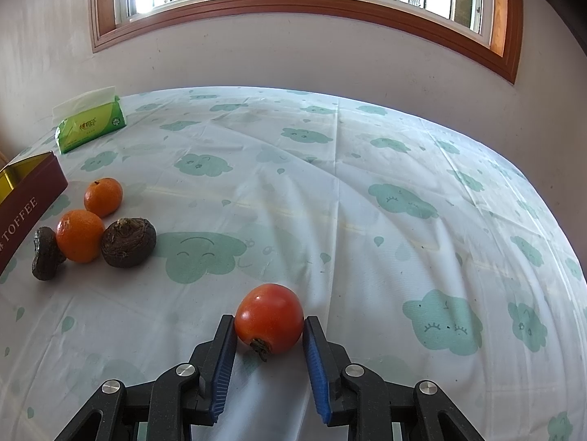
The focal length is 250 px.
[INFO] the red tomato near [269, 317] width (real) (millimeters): 31
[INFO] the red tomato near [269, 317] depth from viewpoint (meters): 0.104
